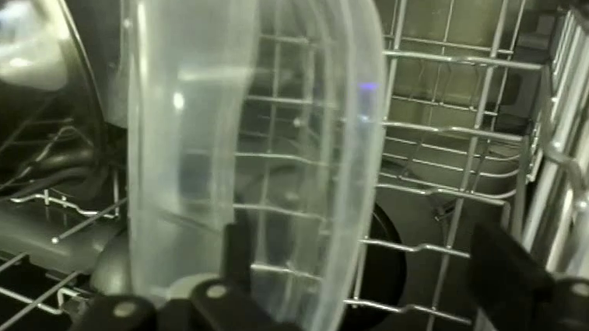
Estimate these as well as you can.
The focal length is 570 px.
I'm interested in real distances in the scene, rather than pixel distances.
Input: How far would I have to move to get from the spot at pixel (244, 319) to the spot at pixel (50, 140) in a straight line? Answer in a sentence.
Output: That's roughly 23.1 centimeters.
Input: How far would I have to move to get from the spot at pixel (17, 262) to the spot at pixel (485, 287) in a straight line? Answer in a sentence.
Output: That's roughly 39.8 centimeters.
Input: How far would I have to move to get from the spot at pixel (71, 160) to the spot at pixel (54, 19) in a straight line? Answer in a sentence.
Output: That's roughly 8.6 centimeters.
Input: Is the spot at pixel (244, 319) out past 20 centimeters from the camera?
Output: No
